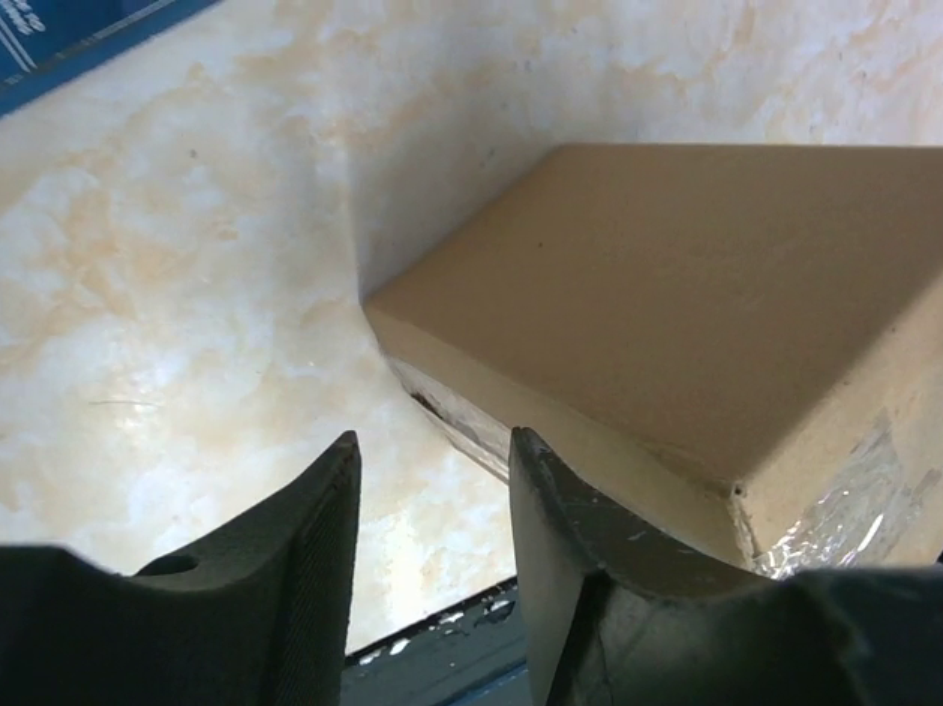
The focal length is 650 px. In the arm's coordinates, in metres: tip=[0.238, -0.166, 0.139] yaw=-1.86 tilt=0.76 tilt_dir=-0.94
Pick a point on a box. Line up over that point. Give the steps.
Box: at (748, 315)
Spot straight below the gripper: (280, 328)
Offset right in the image ≈ 0.075 m
Offset up in the image ≈ 0.026 m
Image right, in the arm's axes = (cos(yaw), sin(yaw)) = (cos(-1.86), sin(-1.86)) = (-0.285, -0.958)
Image up, in the arm's axes = (-sin(yaw), cos(yaw)) = (0.958, -0.285)
Move = offset right * image right + offset up * image up = 0.075 * (-0.285, -0.958) + 0.026 * (0.958, -0.285) = (0.004, -0.079) m
Target = tip + move = (0.238, -0.166) + (0.004, -0.079) = (0.242, -0.245) m
Distance to move = sqrt(0.004^2 + (-0.079)^2) = 0.079 m
Lined up before the move (within 0.02 m)? 0.079 >= 0.02, so no
